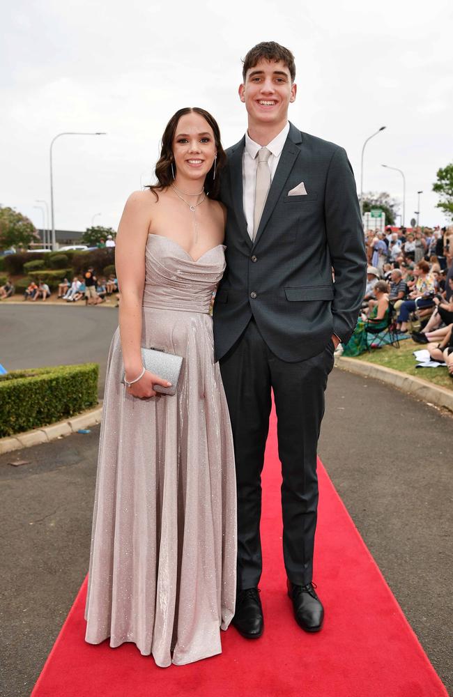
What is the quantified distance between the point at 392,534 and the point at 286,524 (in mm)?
1298

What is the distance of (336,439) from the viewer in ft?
20.0

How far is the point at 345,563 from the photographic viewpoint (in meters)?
3.35

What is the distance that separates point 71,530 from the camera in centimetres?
399

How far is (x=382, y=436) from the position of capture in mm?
6133

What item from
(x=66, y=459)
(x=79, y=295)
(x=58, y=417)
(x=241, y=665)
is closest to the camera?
(x=241, y=665)

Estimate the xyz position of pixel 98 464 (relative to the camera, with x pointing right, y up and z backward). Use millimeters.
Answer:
(-569, -516, -2689)

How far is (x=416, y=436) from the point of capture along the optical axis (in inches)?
239

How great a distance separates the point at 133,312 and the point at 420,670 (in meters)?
1.88

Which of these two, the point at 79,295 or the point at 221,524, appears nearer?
the point at 221,524

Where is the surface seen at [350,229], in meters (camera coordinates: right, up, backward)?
(0.54, 0.51, -2.60)

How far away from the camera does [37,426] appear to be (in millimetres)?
6250

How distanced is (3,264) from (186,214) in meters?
39.7

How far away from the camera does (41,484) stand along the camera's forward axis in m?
4.84

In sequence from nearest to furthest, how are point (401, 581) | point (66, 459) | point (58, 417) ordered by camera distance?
point (401, 581) → point (66, 459) → point (58, 417)

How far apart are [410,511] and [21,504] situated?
280 cm

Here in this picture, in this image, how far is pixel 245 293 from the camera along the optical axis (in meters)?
2.65

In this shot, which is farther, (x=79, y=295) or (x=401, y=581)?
(x=79, y=295)

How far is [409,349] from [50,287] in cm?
2839

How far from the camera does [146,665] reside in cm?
251

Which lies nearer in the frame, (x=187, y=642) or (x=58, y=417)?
(x=187, y=642)

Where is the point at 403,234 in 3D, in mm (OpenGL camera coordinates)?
(8009, 5166, -27422)

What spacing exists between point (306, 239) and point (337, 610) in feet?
5.77
